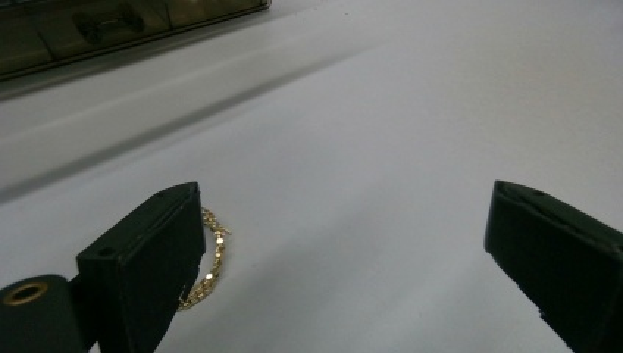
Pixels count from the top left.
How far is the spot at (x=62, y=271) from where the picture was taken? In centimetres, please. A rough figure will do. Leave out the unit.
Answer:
13
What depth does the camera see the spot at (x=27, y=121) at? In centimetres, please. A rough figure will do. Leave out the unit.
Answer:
17
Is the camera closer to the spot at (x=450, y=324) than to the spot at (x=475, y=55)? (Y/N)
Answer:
Y.
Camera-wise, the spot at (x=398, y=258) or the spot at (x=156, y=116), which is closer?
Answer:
spot at (x=398, y=258)
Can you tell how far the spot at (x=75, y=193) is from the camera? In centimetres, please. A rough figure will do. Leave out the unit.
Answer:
15
